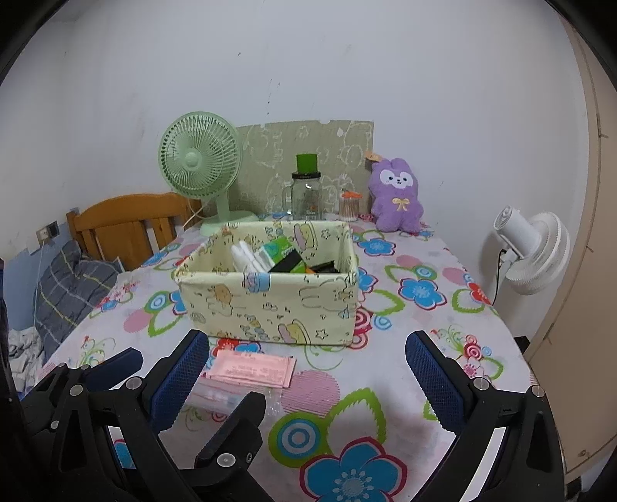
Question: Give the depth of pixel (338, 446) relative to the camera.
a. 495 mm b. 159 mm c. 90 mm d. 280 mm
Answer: b

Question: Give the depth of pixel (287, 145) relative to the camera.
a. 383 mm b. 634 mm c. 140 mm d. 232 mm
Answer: b

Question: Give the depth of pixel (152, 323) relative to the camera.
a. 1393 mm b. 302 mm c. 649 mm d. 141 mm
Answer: b

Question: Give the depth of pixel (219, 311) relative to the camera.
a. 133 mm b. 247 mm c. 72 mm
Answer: b

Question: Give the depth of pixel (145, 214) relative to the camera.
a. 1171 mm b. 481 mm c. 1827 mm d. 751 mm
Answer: d

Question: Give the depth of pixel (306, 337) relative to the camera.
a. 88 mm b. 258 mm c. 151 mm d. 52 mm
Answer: b

